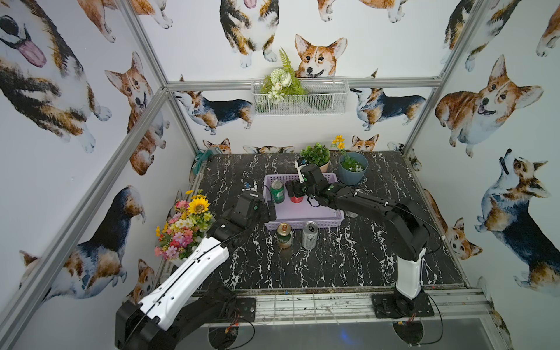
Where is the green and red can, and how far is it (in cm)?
(284, 234), 82.4 cm
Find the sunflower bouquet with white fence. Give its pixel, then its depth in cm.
(190, 222), 77.9 cm
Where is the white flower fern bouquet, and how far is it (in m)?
(281, 82), 0.796 m
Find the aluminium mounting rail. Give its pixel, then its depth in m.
(273, 308), 0.764 m
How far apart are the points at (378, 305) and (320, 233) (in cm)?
32.4
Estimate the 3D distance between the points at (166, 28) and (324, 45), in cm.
58.6
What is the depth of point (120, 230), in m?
0.697
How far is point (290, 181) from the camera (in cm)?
83.6
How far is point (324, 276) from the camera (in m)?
0.825
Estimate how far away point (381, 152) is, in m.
1.247
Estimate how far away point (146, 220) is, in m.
0.811
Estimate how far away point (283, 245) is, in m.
0.888
